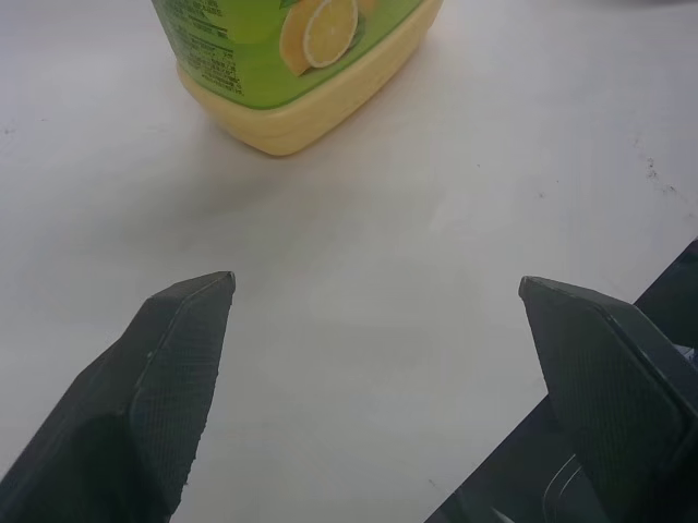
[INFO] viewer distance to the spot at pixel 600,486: 69 mm.
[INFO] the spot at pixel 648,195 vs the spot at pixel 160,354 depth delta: 133 mm.
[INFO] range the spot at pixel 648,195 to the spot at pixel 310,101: 160 mm.
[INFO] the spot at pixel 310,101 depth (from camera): 184 mm.
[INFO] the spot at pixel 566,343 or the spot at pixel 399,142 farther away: The spot at pixel 399,142.
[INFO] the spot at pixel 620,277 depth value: 180 mm.
